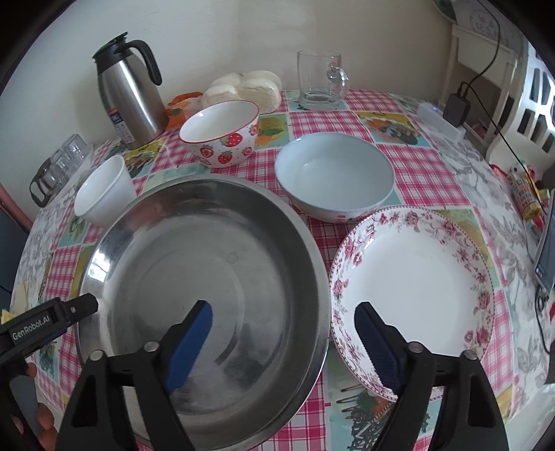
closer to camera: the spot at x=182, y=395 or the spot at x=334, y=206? The spot at x=182, y=395.
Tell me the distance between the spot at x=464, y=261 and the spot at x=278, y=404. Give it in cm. 22.3 cm.
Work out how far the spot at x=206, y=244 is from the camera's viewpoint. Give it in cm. 18.4 cm.
